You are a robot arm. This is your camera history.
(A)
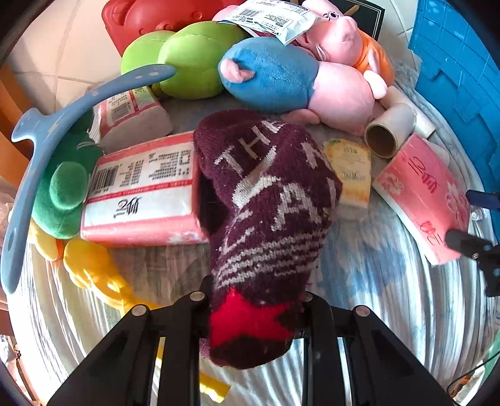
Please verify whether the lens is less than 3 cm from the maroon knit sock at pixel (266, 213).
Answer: Nope.
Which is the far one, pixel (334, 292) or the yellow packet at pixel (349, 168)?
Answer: The yellow packet at pixel (349, 168).
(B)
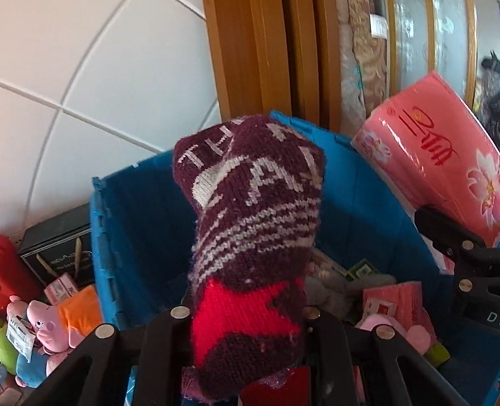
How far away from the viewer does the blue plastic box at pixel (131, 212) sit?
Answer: 43.6 cm.
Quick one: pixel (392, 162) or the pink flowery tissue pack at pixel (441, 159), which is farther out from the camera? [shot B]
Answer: Pixel (392, 162).
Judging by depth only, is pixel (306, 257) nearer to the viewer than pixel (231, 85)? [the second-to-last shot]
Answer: Yep.
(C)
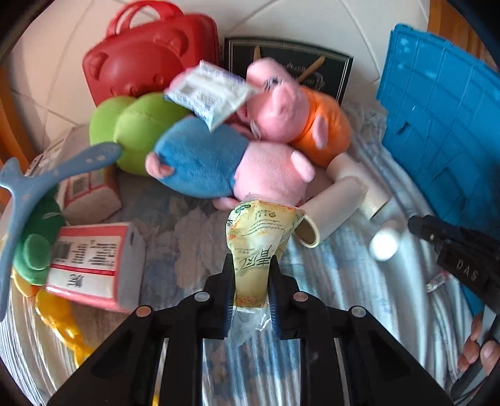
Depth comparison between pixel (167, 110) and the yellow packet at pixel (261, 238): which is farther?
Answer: Pixel (167, 110).
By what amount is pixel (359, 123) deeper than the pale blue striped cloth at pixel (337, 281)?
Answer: 19.8 cm.
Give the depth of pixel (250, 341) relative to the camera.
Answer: 14.8 cm.
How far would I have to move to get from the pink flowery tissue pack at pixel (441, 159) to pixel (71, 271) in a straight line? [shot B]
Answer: 70.8 cm.
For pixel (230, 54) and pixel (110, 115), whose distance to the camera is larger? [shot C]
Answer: Pixel (230, 54).
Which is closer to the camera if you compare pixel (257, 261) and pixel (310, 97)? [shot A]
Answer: Pixel (257, 261).
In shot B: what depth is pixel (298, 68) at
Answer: 69.4 cm.
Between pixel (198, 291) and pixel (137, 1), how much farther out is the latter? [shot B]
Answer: 36.3 cm.
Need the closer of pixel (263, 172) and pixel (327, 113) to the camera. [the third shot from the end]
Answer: Pixel (263, 172).
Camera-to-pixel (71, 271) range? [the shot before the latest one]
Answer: 49.5 cm.
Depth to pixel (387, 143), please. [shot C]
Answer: 32.4 cm.
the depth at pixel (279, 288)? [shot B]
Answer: 6.9 cm.
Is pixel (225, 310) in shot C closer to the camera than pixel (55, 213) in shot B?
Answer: Yep.
